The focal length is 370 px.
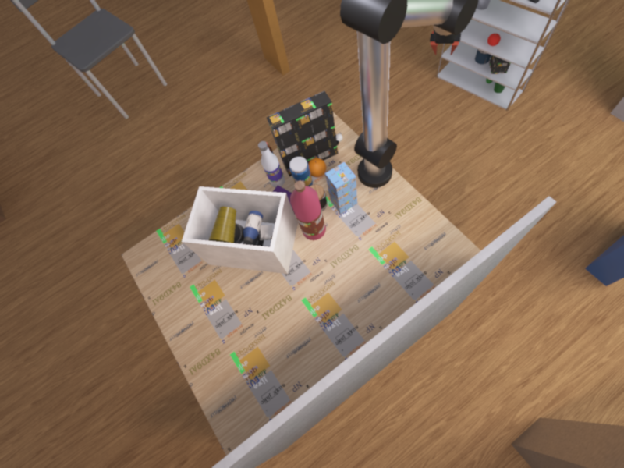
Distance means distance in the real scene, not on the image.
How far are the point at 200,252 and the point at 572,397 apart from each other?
5.602ft

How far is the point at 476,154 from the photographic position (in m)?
2.21

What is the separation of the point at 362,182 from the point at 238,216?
1.580 feet

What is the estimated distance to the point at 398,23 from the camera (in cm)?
81.9

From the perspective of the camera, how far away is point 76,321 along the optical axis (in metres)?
2.13

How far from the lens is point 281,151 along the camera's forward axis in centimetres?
132.8

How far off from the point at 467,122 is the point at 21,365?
294.8cm

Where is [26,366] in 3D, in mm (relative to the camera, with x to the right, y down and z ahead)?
(-1584, 732, 2066)

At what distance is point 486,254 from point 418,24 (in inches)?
22.41

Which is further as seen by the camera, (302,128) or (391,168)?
(391,168)

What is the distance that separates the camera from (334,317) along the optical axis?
4.023 feet

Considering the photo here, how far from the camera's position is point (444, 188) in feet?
7.04

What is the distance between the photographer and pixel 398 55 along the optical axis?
102.68 inches

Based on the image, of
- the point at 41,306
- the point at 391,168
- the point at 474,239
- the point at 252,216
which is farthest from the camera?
the point at 41,306

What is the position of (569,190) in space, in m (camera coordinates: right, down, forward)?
(1.406, -0.236, 2.034)

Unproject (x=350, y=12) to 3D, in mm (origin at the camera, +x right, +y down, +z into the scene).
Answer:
(83, -475, 802)

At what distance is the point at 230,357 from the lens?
4.004 feet

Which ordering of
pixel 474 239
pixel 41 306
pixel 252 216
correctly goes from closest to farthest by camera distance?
pixel 252 216, pixel 474 239, pixel 41 306

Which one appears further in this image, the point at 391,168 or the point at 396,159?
the point at 396,159

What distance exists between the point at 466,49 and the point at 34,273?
118.89 inches

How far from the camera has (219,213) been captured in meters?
1.18

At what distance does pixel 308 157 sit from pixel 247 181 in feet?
0.88
